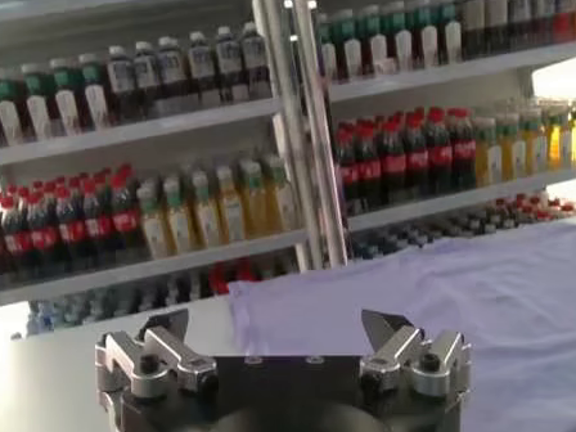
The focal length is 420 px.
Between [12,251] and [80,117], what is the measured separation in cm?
38.8

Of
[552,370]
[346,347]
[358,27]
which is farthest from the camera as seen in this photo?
[358,27]

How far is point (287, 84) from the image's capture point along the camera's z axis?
111.1cm

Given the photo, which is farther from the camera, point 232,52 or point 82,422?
point 232,52

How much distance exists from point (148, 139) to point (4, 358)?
3.134 feet

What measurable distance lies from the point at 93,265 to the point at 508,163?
1212 mm

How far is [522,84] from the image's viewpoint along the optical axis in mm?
1646

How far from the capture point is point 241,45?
110.5 centimetres

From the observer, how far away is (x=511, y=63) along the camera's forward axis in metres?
1.226

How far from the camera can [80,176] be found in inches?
46.88

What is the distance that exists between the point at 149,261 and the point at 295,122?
1.728 ft

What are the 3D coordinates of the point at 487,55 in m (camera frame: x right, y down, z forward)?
(0.570, -0.459, 1.248)

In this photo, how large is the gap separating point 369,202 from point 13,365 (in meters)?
0.950

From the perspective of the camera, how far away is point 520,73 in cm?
163.9

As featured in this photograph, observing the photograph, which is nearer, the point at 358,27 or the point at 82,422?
the point at 82,422

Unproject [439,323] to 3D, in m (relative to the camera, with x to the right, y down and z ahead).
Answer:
(0.165, 0.118, 0.480)

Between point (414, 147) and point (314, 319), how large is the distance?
0.829 m

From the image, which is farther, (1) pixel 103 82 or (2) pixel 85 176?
(2) pixel 85 176

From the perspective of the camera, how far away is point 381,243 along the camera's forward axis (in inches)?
55.15

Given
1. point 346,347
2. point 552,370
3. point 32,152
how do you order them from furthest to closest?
point 32,152, point 346,347, point 552,370

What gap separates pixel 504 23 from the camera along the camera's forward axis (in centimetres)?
124.0

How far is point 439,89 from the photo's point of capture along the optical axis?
1.578 meters

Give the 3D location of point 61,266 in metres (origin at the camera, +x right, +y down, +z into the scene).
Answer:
(-0.603, 0.135, 1.071)
